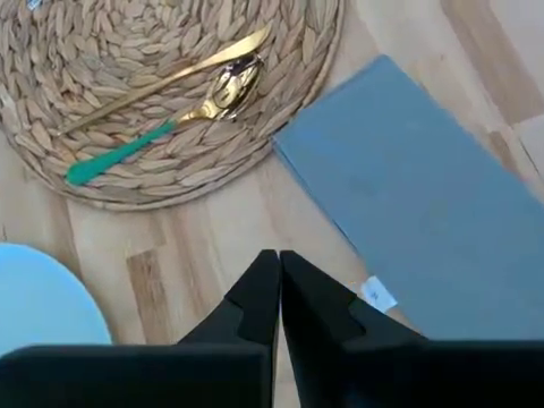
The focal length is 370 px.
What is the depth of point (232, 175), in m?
0.306
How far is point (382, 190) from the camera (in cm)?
27.6
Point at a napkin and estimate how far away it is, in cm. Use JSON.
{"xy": [435, 221], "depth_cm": 26.3}
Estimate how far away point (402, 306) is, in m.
0.260
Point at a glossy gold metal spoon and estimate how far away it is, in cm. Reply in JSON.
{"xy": [235, 86], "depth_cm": 31.3}
